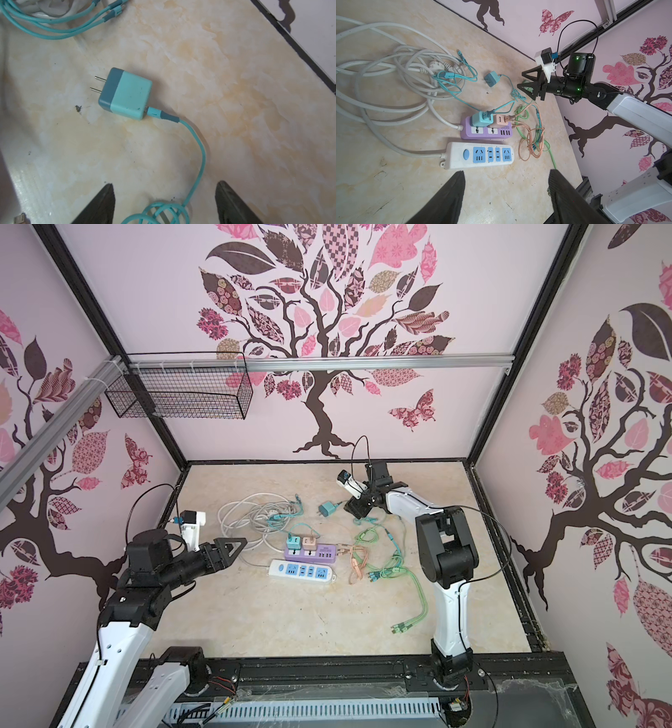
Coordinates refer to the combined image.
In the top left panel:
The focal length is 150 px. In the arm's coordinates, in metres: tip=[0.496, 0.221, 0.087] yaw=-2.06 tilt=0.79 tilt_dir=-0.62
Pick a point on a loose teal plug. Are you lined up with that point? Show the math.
Loose teal plug: at (125, 93)
Where the gripper would land if lowered vertically: (154, 176)
Gap right in the image ≈ -0.033 m
Gap up in the image ≈ 0.074 m
Image right, in the arm's axes = (cos(yaw), sin(yaw)) = (cos(-2.06), sin(-2.06)) = (-0.470, -0.883)
Image up, in the arm's axes = (-sin(yaw), cos(yaw)) = (0.883, -0.470)
Move = gap right * image right + gap up * image up = -0.033 * (-0.470, -0.883) + 0.074 * (0.883, -0.470) = (0.081, -0.006) m
Goal = tip + move = (0.496, 0.221) + (0.081, -0.006) = (0.577, 0.215) m
Distance to move = sqrt(0.081^2 + (-0.006)^2) = 0.081 m
Lined up (within 0.02 m)? 0.081 >= 0.02, so no
